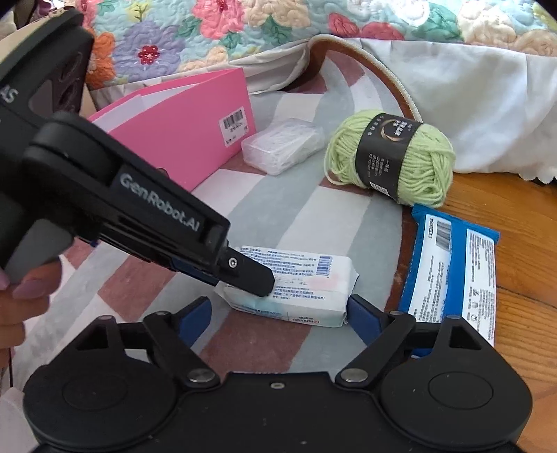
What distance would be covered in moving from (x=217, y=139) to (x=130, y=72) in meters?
0.342

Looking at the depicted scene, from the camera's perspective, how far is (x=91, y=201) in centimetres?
6.6

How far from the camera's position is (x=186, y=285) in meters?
0.197

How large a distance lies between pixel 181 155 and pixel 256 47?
25.6 cm

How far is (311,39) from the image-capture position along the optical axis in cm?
29.5

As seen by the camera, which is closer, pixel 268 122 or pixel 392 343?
pixel 392 343

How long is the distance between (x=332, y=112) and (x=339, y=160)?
0.156 m

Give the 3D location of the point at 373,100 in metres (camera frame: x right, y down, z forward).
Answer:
(0.126, -0.185, 0.286)

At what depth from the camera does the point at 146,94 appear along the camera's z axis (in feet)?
1.325

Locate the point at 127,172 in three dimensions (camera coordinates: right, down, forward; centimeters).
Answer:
(-4.6, -2.1, 6.9)

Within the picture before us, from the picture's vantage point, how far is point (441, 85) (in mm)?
205

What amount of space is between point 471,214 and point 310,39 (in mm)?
322

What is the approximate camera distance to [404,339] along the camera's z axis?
2.89 inches

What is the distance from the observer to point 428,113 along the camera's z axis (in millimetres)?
239

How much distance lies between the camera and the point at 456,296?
0.436 feet

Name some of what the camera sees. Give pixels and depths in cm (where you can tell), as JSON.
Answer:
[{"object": "blue wipes packet", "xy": [453, 272], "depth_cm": 14.3}, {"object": "green yarn ball", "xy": [392, 158], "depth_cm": 18.4}, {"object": "pink box", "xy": [181, 136], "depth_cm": 24.8}, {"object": "clear plastic box", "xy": [282, 150]}, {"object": "wooden floor", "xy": [505, 209]}]

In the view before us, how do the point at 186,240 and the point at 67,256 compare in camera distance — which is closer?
the point at 186,240

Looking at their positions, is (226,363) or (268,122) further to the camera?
(268,122)
